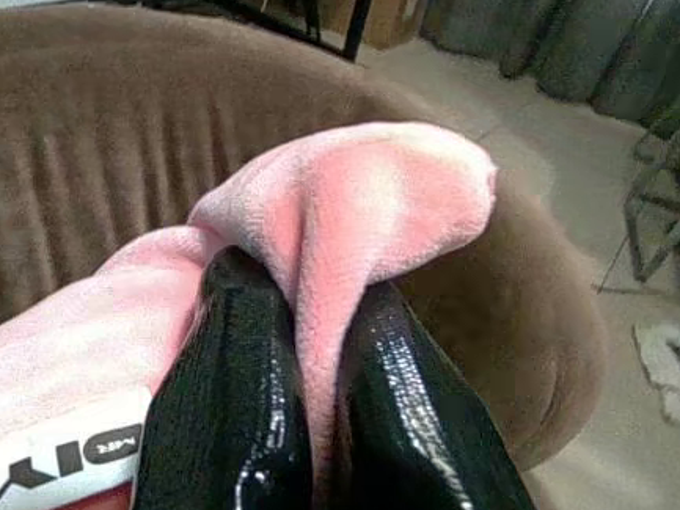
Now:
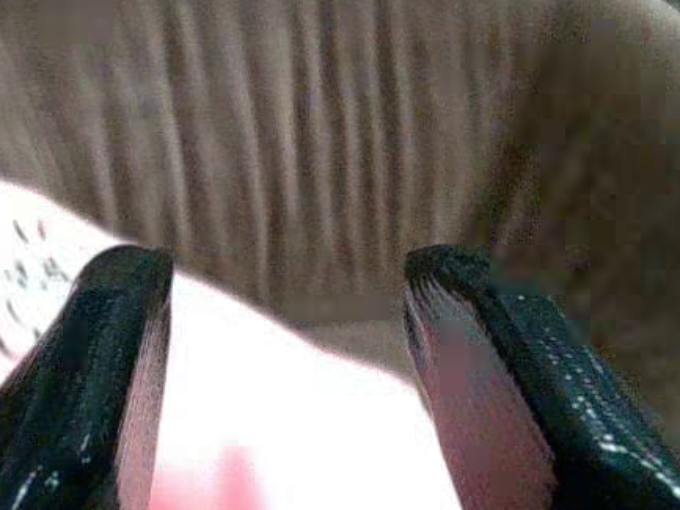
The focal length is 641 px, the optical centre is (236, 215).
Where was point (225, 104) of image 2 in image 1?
[86, 211]
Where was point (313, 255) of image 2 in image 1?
hidden
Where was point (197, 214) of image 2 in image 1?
hidden
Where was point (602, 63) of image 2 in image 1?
hidden
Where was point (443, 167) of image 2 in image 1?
hidden
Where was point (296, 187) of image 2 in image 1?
hidden
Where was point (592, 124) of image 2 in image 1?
hidden
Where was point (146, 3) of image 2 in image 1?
[15, 134]
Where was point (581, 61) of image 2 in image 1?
hidden
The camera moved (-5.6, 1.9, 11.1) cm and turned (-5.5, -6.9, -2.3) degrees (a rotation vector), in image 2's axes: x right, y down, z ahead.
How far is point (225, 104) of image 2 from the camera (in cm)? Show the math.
Same point in image 1: (86, 211)
Lens distortion: small
Corrected for the turn = (86, 211) rotated by (5.5, 6.9, 2.3) degrees = (166, 145)
Shift in x = 166 - 225 = -59 px
Pixels from centre = 166 - 236 = -70 px
Depth = (focal length * move right - pixels from centre * move ahead) / shift = (641 * (-5.6) - (-70) * 11.1) / (-59) = (-3589.6 - (-777)) / (-59) = -2812.6 / (-59) = 47.7 cm
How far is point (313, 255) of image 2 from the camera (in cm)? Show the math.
Same point in image 1: hidden, so can't triangulate
Estimated depth ≈ 55.3 cm
